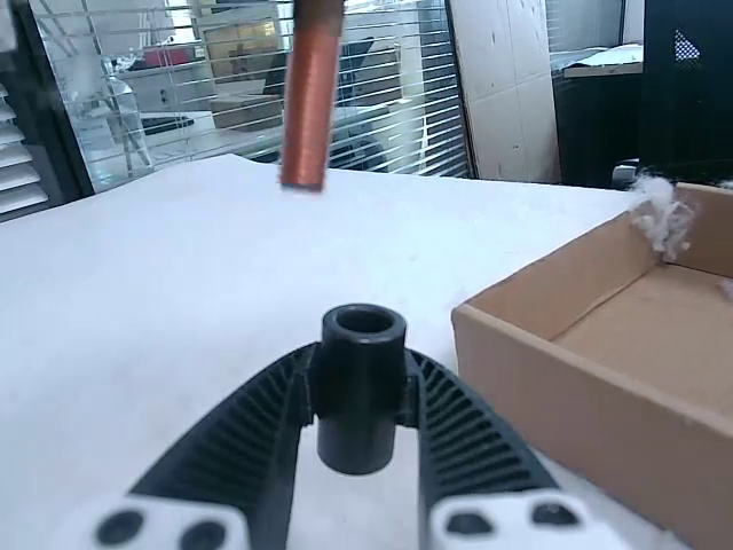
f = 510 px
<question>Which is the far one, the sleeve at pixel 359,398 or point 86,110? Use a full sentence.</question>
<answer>Between point 86,110 and the sleeve at pixel 359,398, the one that lies farther from the camera is point 86,110.</answer>
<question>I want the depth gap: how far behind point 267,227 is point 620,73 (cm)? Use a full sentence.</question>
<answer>Along the optical axis, point 620,73 lies beyond point 267,227 by 67.8 centimeters.</answer>
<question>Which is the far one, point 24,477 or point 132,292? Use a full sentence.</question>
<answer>Between point 24,477 and point 132,292, the greater distance from the camera belongs to point 132,292.</answer>
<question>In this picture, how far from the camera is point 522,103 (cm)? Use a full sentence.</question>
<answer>Point 522,103 appears at a camera distance of 106.8 centimeters.</answer>
